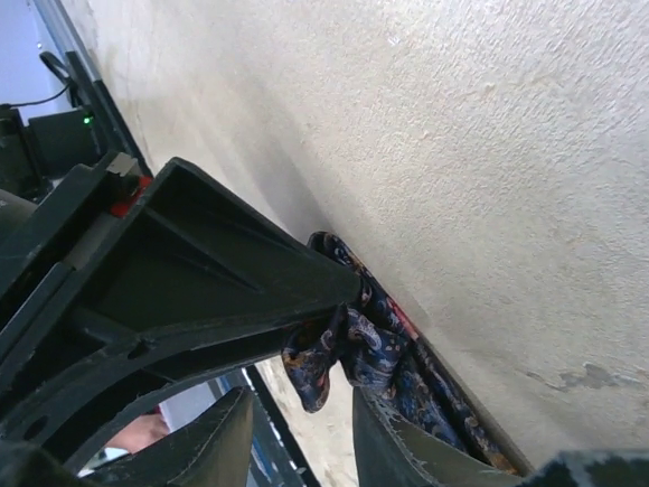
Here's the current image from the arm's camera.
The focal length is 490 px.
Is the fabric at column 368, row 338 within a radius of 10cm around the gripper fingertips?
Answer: Yes.
